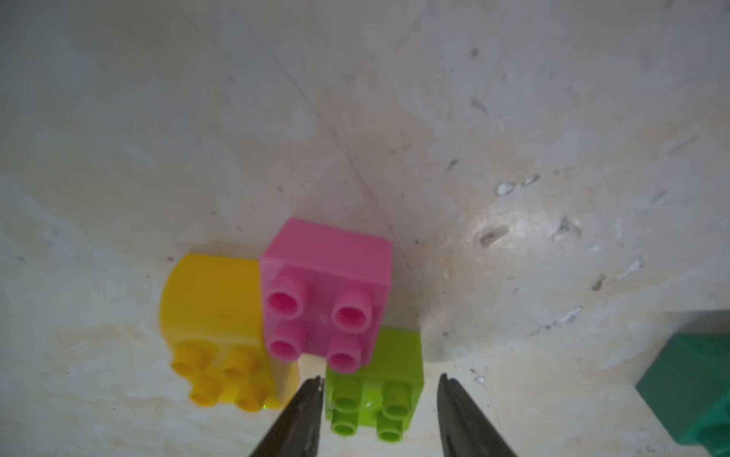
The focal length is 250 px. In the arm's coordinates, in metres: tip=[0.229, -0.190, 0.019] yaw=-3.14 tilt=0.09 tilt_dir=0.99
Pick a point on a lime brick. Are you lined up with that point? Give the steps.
Lime brick: pixel (375, 379)
Spot straight below the gripper: (374, 387)
Error right in the picture ≈ 0.001 m
Error up in the picture ≈ 0.018 m
Picture right, in the arm's axes = (cos(yaw), sin(yaw)) = (cos(-3.14), sin(-3.14)) = (-1.000, -0.002)
Picture up, in the arm's axes = (-sin(yaw), cos(yaw)) = (0.002, -1.000)
Move = error right * picture right + error up * picture up = 0.001 * (-1.000, -0.002) + 0.018 * (0.002, -1.000) = (-0.001, -0.018) m
New position = tip + move = (0.229, -0.190) + (-0.001, -0.018) = (0.228, -0.208) m
Length of the move = sqrt((-0.001)^2 + (-0.018)^2) = 0.018 m
Lined up (within 0.02 m)? 0.018 < 0.02, so yes
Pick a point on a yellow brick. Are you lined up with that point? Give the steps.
Yellow brick: pixel (213, 312)
Spot straight below the gripper: (374, 387)
Error right in the picture ≈ -0.047 m
Error up in the picture ≈ 0.037 m
Picture right, in the arm's axes = (cos(yaw), sin(yaw)) = (cos(-3.14), sin(-3.14)) = (-1.000, -0.002)
Picture up, in the arm's axes = (-sin(yaw), cos(yaw)) = (0.002, -1.000)
Move = error right * picture right + error up * picture up = -0.047 * (-1.000, -0.002) + 0.037 * (0.002, -1.000) = (0.047, -0.037) m
New position = tip + move = (0.229, -0.190) + (0.047, -0.037) = (0.276, -0.227) m
Length of the move = sqrt(0.047^2 + (-0.037)^2) = 0.060 m
Lined up (within 0.02 m)? 0.060 >= 0.02, so no
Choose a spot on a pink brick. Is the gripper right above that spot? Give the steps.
Pink brick: pixel (323, 284)
Spot straight below the gripper: (374, 387)
Error right in the picture ≈ -0.012 m
Error up in the picture ≈ 0.052 m
Picture right, in the arm's axes = (cos(yaw), sin(yaw)) = (cos(-3.14), sin(-3.14)) = (-1.000, -0.002)
Picture up, in the arm's axes = (-sin(yaw), cos(yaw)) = (0.002, -1.000)
Move = error right * picture right + error up * picture up = -0.012 * (-1.000, -0.002) + 0.052 * (0.002, -1.000) = (0.012, -0.052) m
New position = tip + move = (0.229, -0.190) + (0.012, -0.052) = (0.241, -0.242) m
Length of the move = sqrt(0.012^2 + (-0.052)^2) = 0.053 m
Lined up (within 0.02 m)? 0.053 >= 0.02, so no
